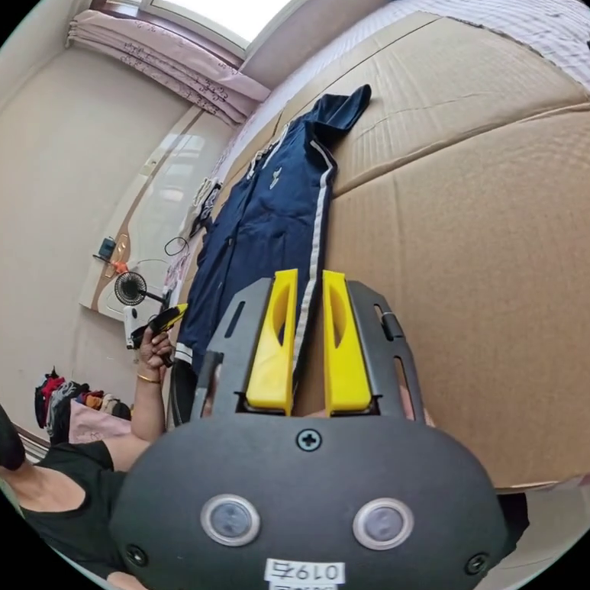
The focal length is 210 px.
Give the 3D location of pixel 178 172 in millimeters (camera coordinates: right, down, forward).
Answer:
(-1156, -1155, 1708)

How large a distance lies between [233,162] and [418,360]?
60.50 inches

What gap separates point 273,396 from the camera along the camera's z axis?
0.212 feet

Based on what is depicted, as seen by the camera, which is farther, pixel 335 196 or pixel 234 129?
pixel 234 129

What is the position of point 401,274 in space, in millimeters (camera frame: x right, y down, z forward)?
(97, -18, 180)

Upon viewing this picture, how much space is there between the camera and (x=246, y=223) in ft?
1.706

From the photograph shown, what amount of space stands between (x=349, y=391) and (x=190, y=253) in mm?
1433

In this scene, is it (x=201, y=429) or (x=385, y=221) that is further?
(x=385, y=221)

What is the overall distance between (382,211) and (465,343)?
16.0 cm

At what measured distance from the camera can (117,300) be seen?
1.375 meters

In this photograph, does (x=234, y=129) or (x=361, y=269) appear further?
(x=234, y=129)

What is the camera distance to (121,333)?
4.812 feet

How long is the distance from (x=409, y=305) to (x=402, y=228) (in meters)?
0.078

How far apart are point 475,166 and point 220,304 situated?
1.692 ft

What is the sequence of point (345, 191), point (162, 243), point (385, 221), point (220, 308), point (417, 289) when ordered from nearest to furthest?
point (417, 289), point (385, 221), point (345, 191), point (220, 308), point (162, 243)

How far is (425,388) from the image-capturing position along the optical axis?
13.9 centimetres

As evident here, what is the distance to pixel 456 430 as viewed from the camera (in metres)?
0.110

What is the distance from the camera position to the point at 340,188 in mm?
281

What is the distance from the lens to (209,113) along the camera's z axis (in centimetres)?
184.9

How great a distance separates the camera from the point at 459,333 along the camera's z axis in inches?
5.06

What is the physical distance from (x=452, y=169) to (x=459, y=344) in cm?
16.3

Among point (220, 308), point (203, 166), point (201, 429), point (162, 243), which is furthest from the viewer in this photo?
point (203, 166)

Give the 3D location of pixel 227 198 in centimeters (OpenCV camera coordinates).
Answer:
(-30.9, -42.2, 87.8)
